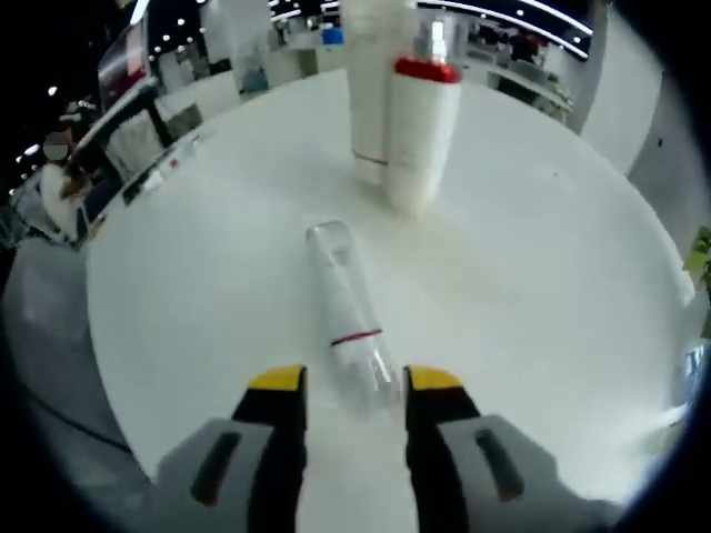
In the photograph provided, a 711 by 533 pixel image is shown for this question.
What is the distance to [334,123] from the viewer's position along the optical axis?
30.5 cm

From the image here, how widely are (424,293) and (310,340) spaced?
3.26 inches

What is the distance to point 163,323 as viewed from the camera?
0.470ft

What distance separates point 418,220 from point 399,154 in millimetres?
62

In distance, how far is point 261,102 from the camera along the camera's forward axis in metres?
0.423

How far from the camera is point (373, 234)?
184 mm

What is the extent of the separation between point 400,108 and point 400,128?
0.59 inches

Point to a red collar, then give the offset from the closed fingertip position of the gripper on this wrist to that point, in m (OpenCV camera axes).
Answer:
(428, 71), offset (0.029, -0.163, -0.036)

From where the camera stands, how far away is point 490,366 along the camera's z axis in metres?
0.124

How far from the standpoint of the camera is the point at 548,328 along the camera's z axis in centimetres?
13.3

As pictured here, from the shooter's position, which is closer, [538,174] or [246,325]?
[246,325]

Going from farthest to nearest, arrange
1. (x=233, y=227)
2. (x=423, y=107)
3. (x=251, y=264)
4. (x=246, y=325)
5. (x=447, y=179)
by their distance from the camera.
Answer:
(x=447, y=179), (x=233, y=227), (x=251, y=264), (x=246, y=325), (x=423, y=107)

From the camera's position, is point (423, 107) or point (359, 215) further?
point (359, 215)

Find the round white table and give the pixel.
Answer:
(556, 300)

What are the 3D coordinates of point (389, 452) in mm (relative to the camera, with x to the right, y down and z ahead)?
(20, 109, 101)

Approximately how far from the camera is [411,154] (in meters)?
0.143

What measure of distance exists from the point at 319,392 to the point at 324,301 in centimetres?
5.6

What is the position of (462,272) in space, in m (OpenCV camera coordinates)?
(0.081, 0.006, 0.163)

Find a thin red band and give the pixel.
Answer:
(357, 337)

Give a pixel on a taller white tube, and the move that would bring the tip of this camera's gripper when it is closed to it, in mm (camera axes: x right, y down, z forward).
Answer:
[372, 84], offset (1, -181, -1)

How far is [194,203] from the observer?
0.222 metres
